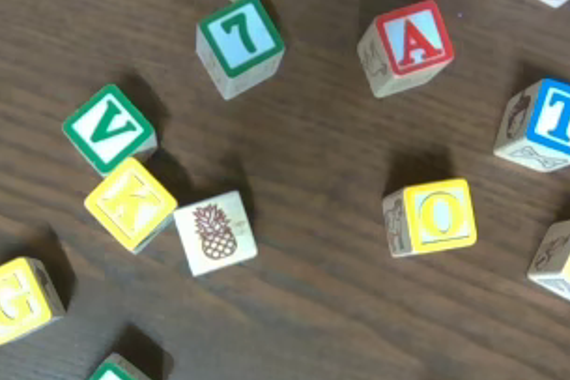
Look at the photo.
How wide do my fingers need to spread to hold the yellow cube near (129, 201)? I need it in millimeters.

Maybe 33 millimetres.

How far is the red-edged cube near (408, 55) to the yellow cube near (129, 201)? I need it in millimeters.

The distance is about 140 millimetres.

